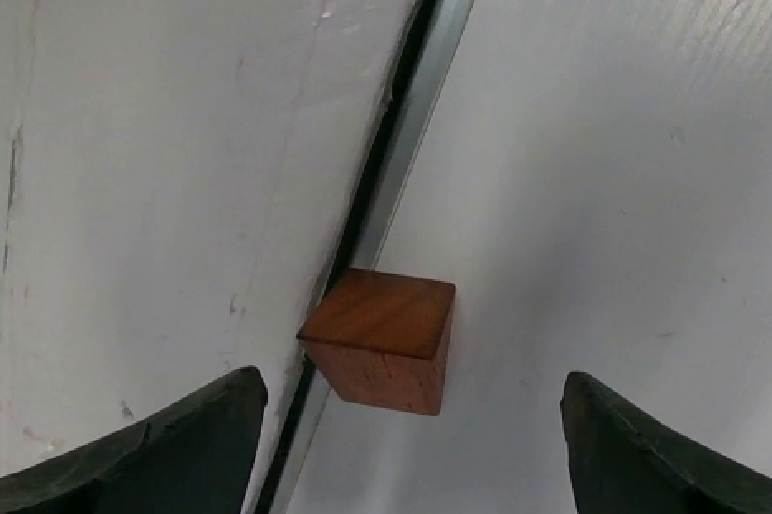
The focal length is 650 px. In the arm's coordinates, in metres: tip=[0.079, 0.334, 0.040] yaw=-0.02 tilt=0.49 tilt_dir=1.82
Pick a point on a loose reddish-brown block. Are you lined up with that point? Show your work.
Loose reddish-brown block: pixel (382, 337)
Spot straight below the gripper: (410, 384)
Gap right in the image ≈ -0.004 m
Gap up in the image ≈ 0.015 m
Image right, in the arm's axes = (cos(yaw), sin(yaw)) = (cos(-0.02), sin(-0.02)) = (1.000, -0.020)
Image up, in the arm's axes = (-sin(yaw), cos(yaw)) = (0.020, 1.000)
Move = gap right * image right + gap up * image up = -0.004 * (1.000, -0.020) + 0.015 * (0.020, 1.000) = (-0.004, 0.015) m
Target = tip + move = (0.079, 0.334) + (-0.004, 0.015) = (0.075, 0.349) m
Length of the move = sqrt((-0.004)^2 + 0.015^2) = 0.016 m
Lined up (within 0.02 m)? 0.016 < 0.02, so yes
